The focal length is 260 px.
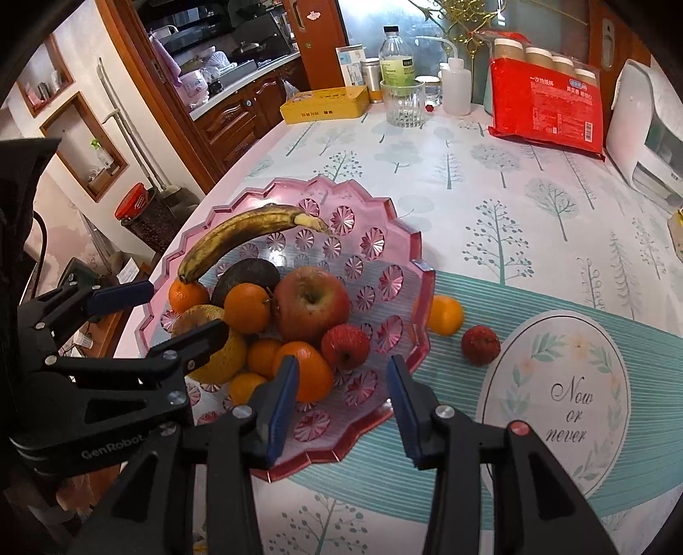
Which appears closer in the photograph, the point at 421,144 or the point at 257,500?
the point at 257,500

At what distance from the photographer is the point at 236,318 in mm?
188

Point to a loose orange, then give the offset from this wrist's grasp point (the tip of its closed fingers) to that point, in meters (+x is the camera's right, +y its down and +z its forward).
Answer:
(444, 316), offset (0.081, -0.019, 0.070)

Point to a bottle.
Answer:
[397,59]

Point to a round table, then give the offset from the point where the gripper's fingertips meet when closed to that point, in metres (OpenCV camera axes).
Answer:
[533,205], offset (0.257, -0.156, 0.138)

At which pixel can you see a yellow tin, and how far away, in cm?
(324, 104), 44.4 cm

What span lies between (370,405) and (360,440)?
68 millimetres

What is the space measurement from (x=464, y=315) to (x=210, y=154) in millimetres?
1292

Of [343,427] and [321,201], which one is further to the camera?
[321,201]

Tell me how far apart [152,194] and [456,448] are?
1435 millimetres

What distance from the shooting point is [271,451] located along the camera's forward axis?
0.221 feet

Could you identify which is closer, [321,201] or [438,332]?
[438,332]

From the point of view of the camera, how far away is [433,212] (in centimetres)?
28.8

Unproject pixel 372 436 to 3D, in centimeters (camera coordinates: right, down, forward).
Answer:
(2.5, 11.6, 18.9)

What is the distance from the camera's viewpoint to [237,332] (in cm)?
19.6

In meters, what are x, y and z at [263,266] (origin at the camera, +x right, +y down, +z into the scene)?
(-0.073, -0.026, 0.233)

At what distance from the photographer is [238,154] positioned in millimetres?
1255

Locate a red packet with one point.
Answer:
[546, 106]

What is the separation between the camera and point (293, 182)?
0.851ft

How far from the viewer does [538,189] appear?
0.279m

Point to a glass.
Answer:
(404,105)

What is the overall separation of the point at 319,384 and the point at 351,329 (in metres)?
0.044

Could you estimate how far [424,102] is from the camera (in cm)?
36.5
